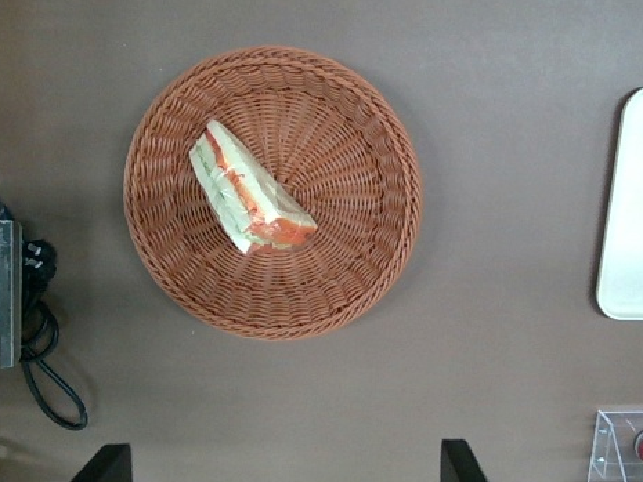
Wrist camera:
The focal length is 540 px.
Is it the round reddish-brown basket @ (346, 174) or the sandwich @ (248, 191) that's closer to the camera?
sandwich

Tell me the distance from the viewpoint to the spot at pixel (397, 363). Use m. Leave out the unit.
0.624

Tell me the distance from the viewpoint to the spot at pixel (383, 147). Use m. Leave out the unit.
0.539

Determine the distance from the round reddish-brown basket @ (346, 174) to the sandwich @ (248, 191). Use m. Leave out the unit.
0.125

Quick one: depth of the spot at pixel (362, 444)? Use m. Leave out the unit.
0.649

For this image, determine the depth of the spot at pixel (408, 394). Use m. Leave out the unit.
0.632

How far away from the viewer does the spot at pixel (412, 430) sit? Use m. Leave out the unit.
0.643

